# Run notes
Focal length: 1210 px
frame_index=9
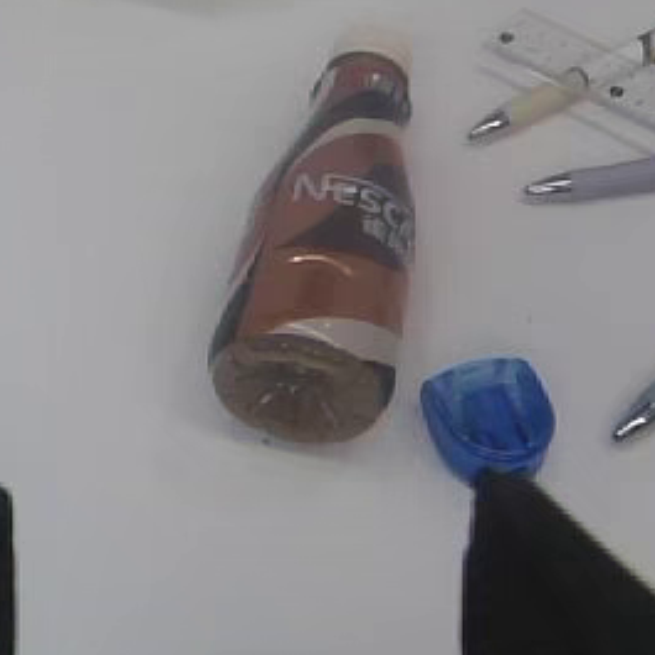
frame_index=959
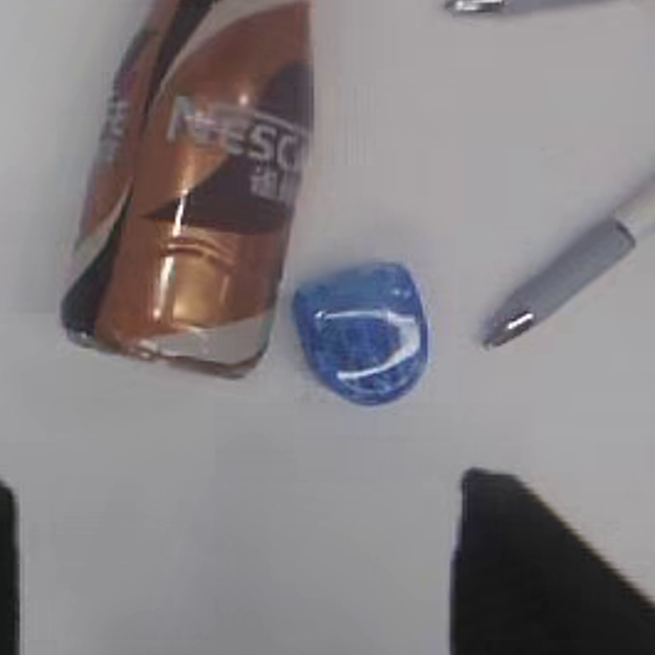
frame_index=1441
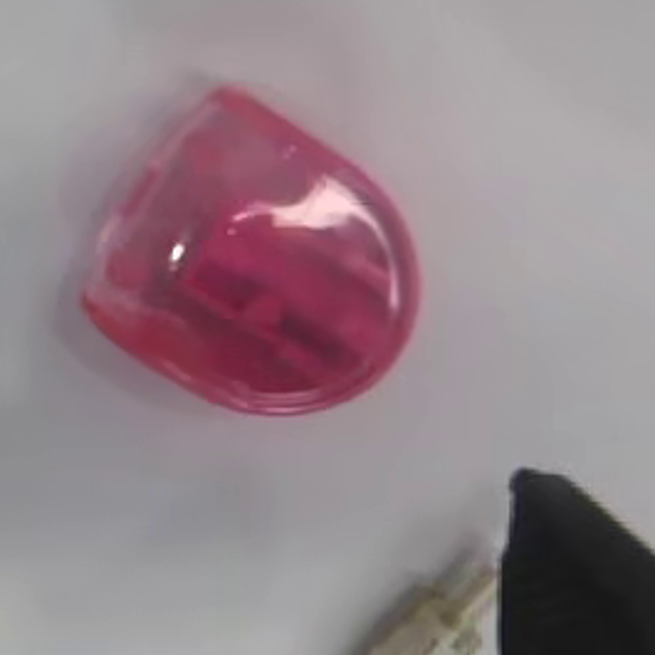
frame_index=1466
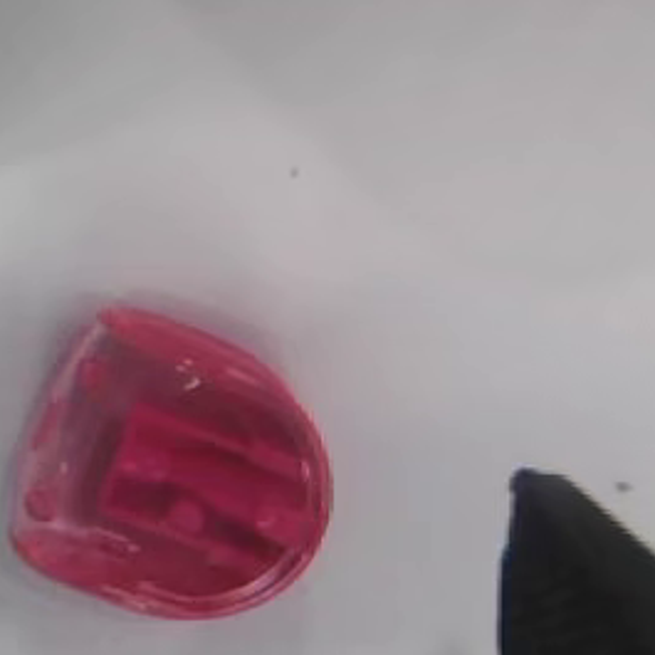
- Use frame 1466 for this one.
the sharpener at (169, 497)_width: 0.041 metres
